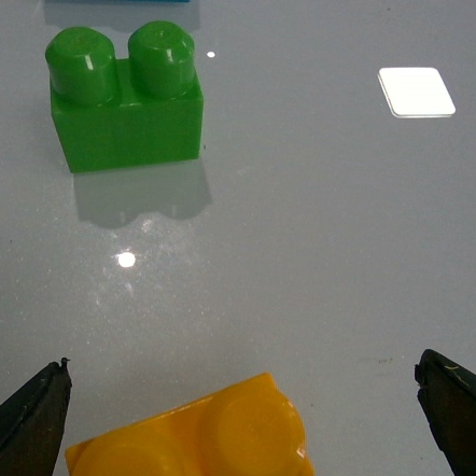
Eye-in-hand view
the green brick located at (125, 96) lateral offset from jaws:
Left: 36 millimeters
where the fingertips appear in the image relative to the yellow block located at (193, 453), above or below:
Above
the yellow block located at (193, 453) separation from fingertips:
28 millimeters
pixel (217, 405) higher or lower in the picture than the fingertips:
Lower
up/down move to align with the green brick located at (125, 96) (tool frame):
Up: 41 millimeters
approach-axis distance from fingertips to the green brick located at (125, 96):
110 millimeters
